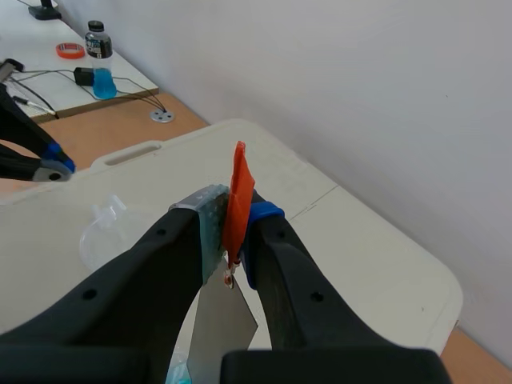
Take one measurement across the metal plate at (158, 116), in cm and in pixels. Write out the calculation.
Physical span ≈ 7.8 cm
Opposite edges: (150, 113), (173, 119)
Span in pixels = √((173 - 150)² + (119 - 113)²) = 24 px
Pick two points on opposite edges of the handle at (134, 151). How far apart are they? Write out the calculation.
Physical span ≈ 13.4 cm
Opposite edges: (90, 167), (162, 142)
Span in pixels = √((162 - 90)² + (167 - 142)²) = 76 px
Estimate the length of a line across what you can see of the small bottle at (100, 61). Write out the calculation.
Physical span ≈ 22.8 cm
Opposite edges: (96, 21), (105, 99)
Span in pixels = √((105 - 96)² + (99 - 21)²) = 79 px
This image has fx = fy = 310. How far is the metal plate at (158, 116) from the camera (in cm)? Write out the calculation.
Distance = focal length × physical span / span in pixels = 310 × 7.8 / 24 = 100.8 cm
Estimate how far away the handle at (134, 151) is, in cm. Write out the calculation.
Distance = focal length × physical span / span in pixels = 310 × 13.4 / 76 = 54.7 cm
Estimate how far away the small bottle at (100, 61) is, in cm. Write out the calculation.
Distance = focal length × physical span / span in pixels = 310 × 22.8 / 79 = 89.5 cm
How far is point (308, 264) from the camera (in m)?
0.077
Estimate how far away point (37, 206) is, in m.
0.439
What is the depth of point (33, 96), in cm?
93.3
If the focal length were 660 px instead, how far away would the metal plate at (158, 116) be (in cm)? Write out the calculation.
Distance = focal length × physical span / span in pixels = 660 × 7.8 / 24 = 214.5 cm
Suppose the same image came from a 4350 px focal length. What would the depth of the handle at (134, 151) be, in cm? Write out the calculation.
Distance = focal length × physical span / span in pixels = 4350 × 13.4 / 76 = 767.0 cm
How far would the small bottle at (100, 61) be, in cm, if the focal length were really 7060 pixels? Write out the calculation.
Distance = focal length × physical span / span in pixels = 7060 × 22.8 / 79 = 2037.6 cm
